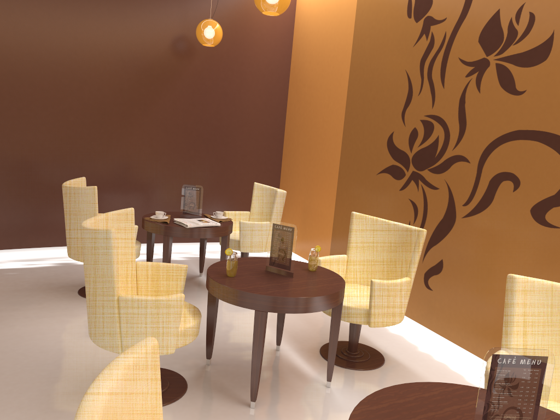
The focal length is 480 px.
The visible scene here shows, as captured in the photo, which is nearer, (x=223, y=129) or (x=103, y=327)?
(x=103, y=327)

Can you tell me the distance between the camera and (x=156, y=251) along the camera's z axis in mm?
6122

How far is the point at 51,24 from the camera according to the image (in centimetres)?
511

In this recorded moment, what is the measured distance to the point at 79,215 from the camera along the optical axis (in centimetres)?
401

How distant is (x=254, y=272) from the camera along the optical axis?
3.08m

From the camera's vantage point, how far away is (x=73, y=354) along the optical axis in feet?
10.5

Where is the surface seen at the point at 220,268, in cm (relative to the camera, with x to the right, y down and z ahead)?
(-38, 37, 310)

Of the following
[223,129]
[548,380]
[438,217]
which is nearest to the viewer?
[548,380]

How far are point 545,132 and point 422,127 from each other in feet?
3.82

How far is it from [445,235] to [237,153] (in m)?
3.31

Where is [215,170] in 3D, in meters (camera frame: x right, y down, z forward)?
(-0.84, -0.51, 6.31)

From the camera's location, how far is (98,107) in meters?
5.50

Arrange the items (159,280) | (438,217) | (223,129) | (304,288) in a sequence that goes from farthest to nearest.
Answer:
1. (223,129)
2. (438,217)
3. (159,280)
4. (304,288)

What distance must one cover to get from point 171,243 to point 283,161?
2681mm

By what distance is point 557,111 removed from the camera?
9.84 feet

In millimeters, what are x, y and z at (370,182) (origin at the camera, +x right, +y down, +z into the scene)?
(892, -267, 4781)

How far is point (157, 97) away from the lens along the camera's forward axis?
5824 mm

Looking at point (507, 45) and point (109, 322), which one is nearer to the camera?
point (109, 322)

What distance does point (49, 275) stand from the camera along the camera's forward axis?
15.7 ft

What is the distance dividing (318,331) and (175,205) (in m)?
2.92

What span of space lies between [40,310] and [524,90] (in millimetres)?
3936

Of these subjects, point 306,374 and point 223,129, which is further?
point 223,129

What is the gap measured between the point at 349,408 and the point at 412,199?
1988mm
